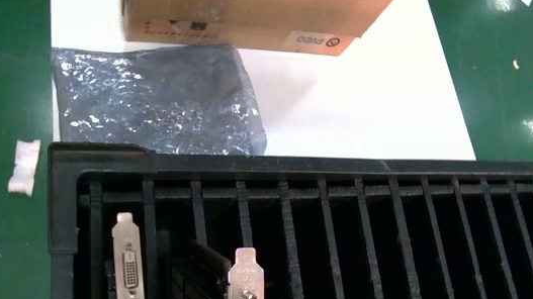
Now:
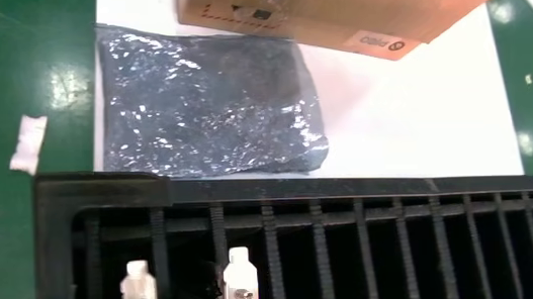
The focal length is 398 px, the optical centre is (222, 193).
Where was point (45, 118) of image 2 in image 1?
[38, 142]
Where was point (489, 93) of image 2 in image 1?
[434, 78]
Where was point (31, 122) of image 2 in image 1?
[26, 146]
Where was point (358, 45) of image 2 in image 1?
[296, 45]
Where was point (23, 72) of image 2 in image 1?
[16, 101]
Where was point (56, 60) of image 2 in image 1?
[46, 87]
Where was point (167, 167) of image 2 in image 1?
hidden
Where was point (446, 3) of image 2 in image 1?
out of view
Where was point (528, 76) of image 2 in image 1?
[515, 62]
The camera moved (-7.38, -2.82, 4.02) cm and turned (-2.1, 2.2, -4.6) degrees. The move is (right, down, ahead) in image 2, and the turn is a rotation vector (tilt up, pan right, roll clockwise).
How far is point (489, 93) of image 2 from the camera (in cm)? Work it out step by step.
Match in image 1: (434, 78)
Lens distortion: small
Without the rotation = (434, 78) rotated by (2.1, -2.2, 4.6) degrees = (426, 81)
Shift in x = 426 − 489 = -63 px
Pixels from centre = 426 − 222 = 204 px
Depth = (focal length × move right − pixels from centre × move ahead) ÷ shift = (398 × (-7.38) − 204 × 4.02) ÷ (-63) = (-2937.24 − 820.08) ÷ (-63) = -3757.32 ÷ (-63) = 59.6 cm
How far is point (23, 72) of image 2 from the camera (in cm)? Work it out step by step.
Match in image 1: (16, 101)
Lens distortion: small
Without the rotation = (16, 101) rotated by (2.1, -2.2, 4.6) degrees = (3, 66)
Shift in x = 3 − 23 = -20 px
Pixels from centre = 3 − 222 = -219 px
Depth = (focal length × move right − pixels from centre × move ahead) ÷ shift = (398 × (-7.38) − (-219) × 4.02) ÷ (-20) = (-2937.24 − (-880.38)) ÷ (-20) = -2056.86 ÷ (-20) = 102.8 cm
